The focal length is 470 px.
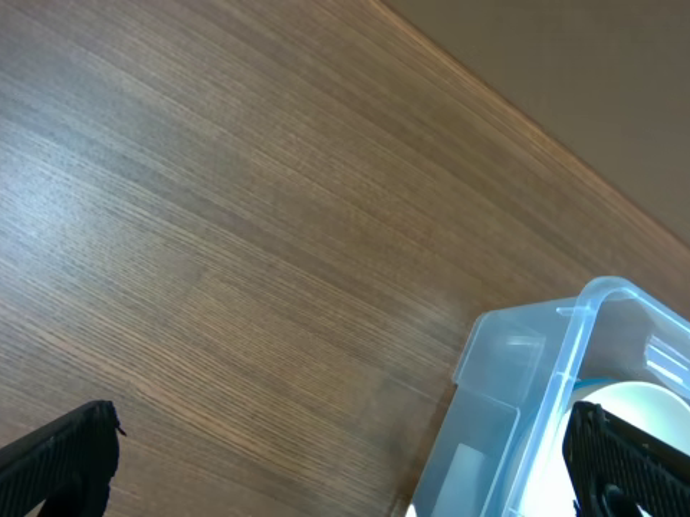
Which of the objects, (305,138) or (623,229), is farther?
(623,229)

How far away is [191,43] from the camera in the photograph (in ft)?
1.176

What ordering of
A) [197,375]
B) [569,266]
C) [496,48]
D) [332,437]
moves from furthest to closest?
[569,266] → [496,48] → [332,437] → [197,375]

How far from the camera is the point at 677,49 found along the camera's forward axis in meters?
0.316

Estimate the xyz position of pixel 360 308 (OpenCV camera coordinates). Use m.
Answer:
(0.012, 0.040, 0.375)

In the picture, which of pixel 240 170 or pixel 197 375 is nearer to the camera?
pixel 197 375

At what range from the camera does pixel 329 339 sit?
364 mm

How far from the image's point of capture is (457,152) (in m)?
0.419

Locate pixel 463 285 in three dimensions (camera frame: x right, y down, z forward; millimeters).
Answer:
(103, 23, 406)

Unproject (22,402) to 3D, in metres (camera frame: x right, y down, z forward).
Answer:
(-0.208, 0.093, 0.298)

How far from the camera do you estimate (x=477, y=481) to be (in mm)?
300

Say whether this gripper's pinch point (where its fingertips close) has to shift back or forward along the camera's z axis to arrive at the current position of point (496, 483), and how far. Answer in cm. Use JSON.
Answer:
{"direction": "forward", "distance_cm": 17.3}

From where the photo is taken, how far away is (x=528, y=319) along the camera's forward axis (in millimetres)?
335

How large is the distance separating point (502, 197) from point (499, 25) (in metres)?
0.144

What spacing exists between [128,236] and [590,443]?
0.317 m

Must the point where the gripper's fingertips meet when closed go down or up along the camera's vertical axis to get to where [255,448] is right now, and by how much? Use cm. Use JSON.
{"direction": "down", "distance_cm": 10.4}

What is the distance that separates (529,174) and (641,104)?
0.342ft

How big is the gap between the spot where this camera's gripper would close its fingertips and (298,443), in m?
0.275

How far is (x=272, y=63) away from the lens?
376 mm

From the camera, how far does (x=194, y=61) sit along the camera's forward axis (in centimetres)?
35.8

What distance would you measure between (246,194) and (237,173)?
0.058 feet

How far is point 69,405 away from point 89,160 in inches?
6.62

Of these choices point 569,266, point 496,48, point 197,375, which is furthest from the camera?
point 569,266

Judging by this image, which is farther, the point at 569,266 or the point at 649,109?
the point at 569,266

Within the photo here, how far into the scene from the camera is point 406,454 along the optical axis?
372 mm

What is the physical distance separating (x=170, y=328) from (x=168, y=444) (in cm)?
8.0

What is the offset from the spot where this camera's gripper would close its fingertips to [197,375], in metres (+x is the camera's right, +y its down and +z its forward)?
(-0.104, 0.050, 0.237)
